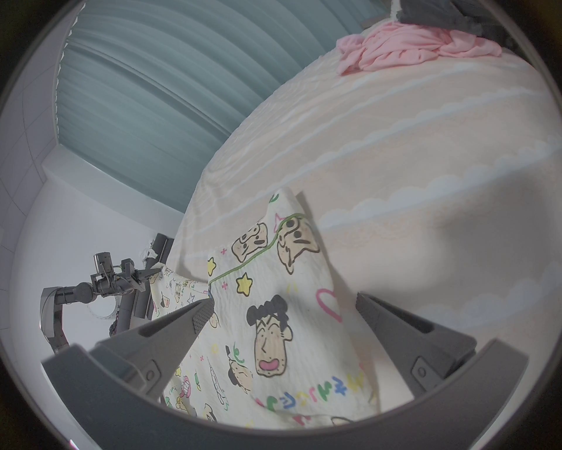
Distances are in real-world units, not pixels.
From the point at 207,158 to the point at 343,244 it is 164.2 cm.
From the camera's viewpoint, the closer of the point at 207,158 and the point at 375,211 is the point at 375,211.
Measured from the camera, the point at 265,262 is 13.4 cm away.
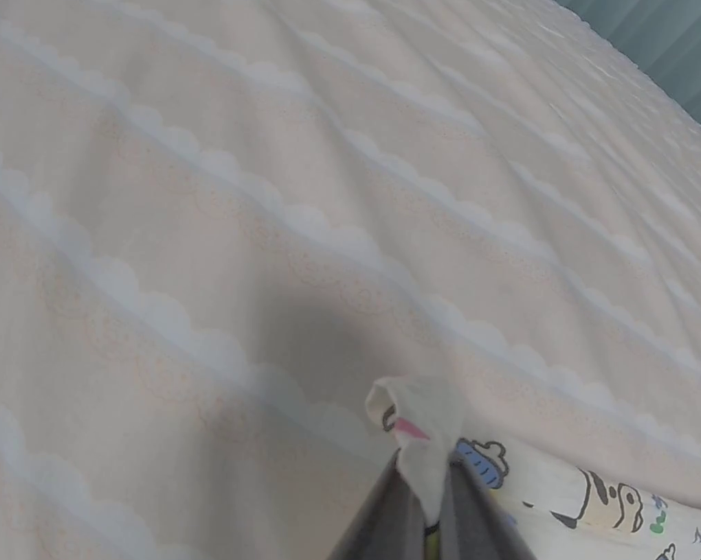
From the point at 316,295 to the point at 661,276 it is 30.6 cm.
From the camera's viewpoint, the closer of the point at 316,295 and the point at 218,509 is the point at 218,509.
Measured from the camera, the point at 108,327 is 13.7 cm away.
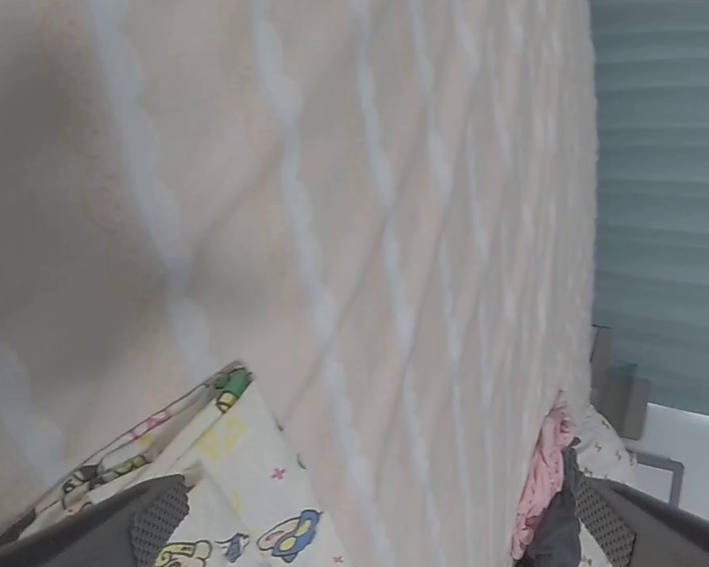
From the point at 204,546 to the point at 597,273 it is 163.4 cm.
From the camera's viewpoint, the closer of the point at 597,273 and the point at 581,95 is the point at 581,95.
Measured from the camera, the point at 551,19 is 54.6 cm away.
